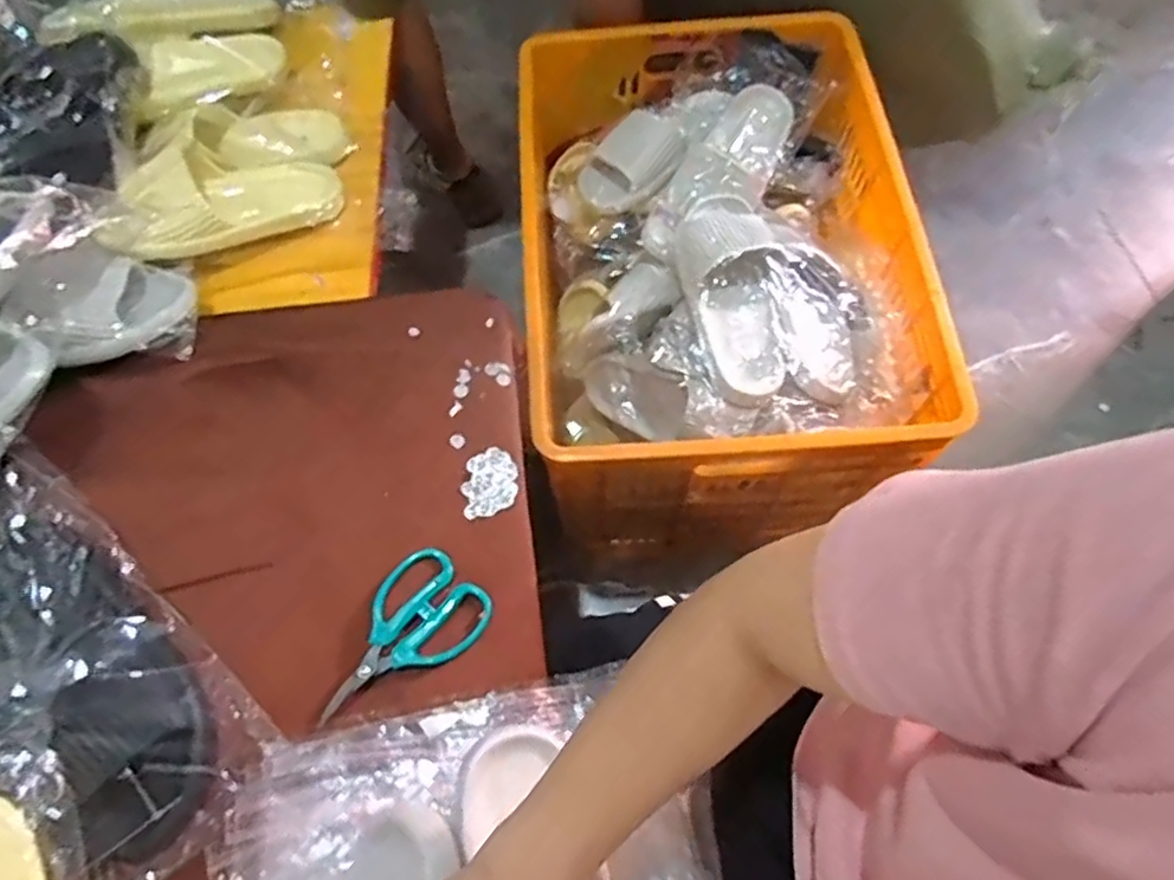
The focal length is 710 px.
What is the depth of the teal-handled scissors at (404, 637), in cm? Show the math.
Edges: (463, 581), (317, 727)
Actual size parallel to the image plane ≈ 15.8 cm
Size in pixels = √((463 - 317)² + (727 - 581)²) = 206 px
Distance = focal length × actual size / size in pixels = 710 × 15.8 / 206 = 54.5 cm
